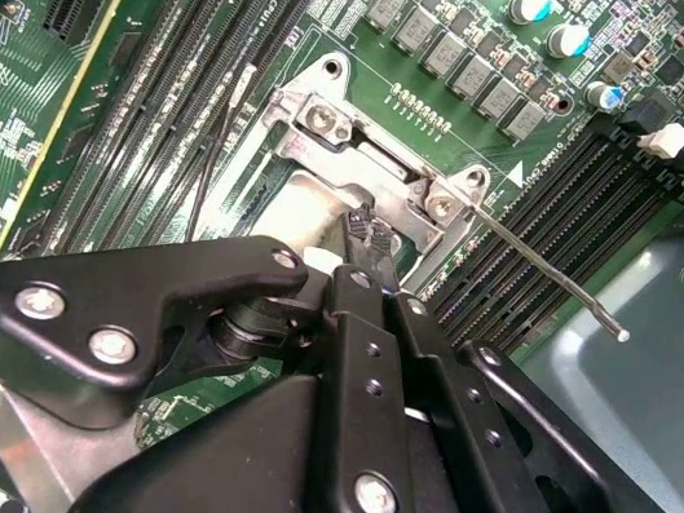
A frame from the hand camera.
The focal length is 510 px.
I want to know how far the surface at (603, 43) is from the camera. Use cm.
15.0 cm

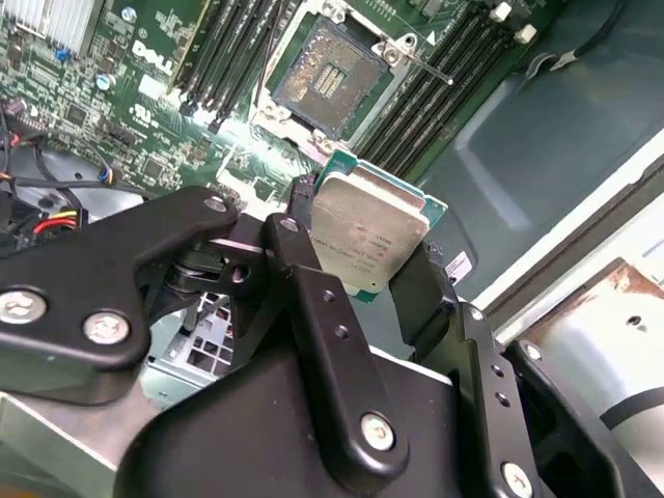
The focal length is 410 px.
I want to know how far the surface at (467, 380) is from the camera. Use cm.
9.1 cm

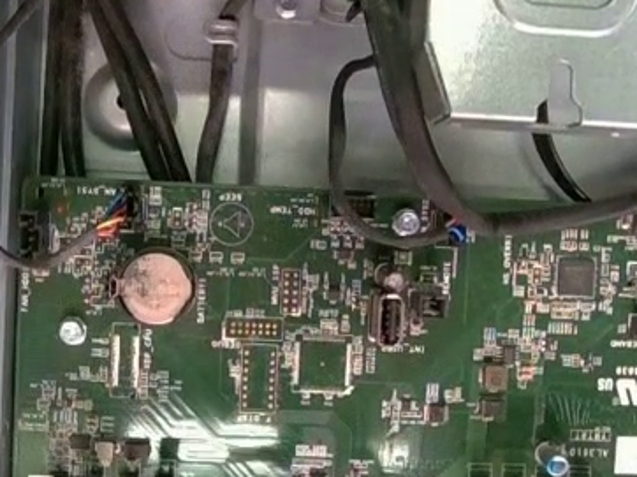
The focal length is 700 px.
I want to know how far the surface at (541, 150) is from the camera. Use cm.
21.3 cm

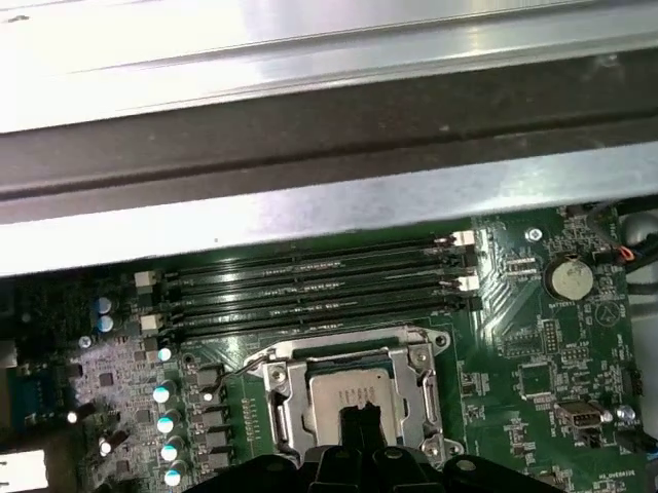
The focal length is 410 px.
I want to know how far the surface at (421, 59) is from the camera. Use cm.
22.4 cm

